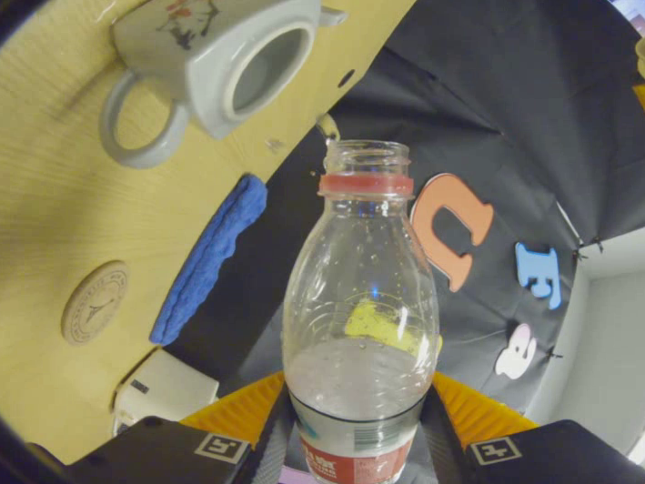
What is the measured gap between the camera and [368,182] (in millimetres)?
93

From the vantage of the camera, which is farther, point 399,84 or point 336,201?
point 399,84

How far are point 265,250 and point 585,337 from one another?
7.988ft

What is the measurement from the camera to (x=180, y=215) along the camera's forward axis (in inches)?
15.91

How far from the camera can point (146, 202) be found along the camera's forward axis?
29.2cm

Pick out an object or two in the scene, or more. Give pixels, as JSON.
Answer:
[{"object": "round wooden coaster", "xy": [94, 302]}, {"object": "white ceramic teapot", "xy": [214, 55]}]

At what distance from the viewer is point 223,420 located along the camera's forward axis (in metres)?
0.087

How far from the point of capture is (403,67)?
74.1 centimetres

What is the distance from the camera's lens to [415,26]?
1.926 feet

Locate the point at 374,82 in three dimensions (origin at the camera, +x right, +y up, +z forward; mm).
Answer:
(137, 541, 738)

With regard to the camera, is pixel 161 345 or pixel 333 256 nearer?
pixel 333 256

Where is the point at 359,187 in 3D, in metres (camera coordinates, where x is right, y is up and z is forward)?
(0.012, 0.020, 0.094)

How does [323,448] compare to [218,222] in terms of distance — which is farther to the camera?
[218,222]

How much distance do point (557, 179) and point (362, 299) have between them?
1.244 m

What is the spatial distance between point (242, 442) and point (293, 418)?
2.03 inches

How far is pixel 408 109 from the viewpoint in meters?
0.764

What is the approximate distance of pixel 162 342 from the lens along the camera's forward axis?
21.69 inches

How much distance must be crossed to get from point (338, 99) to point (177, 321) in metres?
0.748
